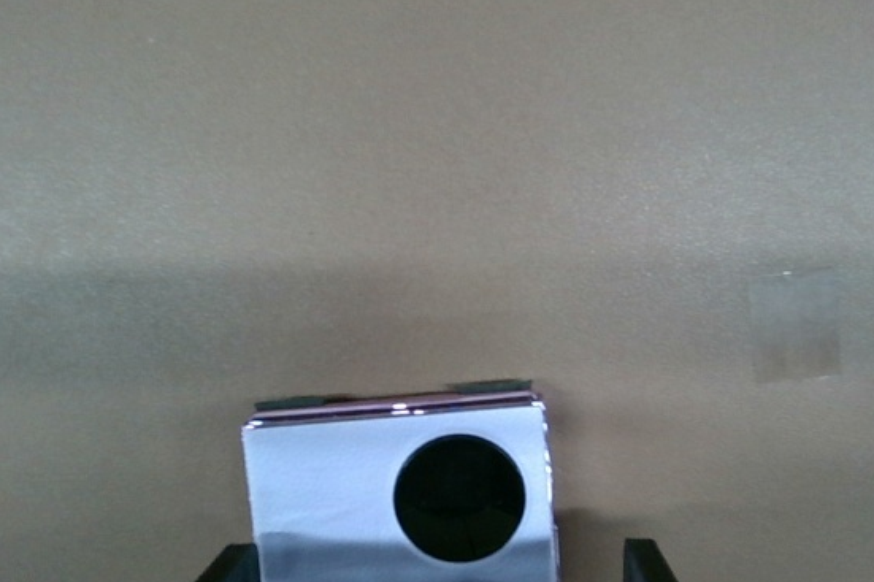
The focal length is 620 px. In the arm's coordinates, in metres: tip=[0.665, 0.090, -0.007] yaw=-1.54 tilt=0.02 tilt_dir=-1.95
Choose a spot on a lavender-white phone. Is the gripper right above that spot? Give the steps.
Lavender-white phone: pixel (403, 559)
Spot straight below the gripper: (445, 553)
Error right in the picture ≈ -0.010 m
Error up in the picture ≈ 0.005 m
Picture right, in the arm's axes = (cos(yaw), sin(yaw)) = (cos(-1.54), sin(-1.54)) = (0.031, -1.000)
Picture up, in the arm's axes = (-sin(yaw), cos(yaw)) = (1.000, 0.031)
Move = error right × picture right + error up × picture up = -0.010 × (0.031, -1.000) + 0.005 × (1.000, 0.031) = (0.005, 0.010) m
Goal = tip + move = (0.665, 0.090) + (0.005, 0.010) = (0.670, 0.100) m
Distance to move = √(0.005² + 0.010²) = 0.011 m
Lined up (within 0.02 m)? 0.011 < 0.02, so yes
